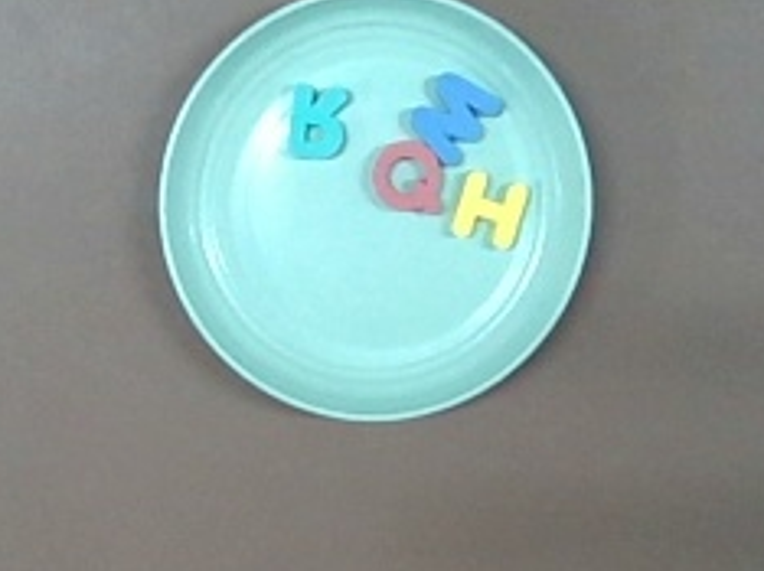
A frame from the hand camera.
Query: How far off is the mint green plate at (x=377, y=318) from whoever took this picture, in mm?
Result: About 615 mm from the camera.
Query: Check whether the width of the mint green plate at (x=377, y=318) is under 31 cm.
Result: yes
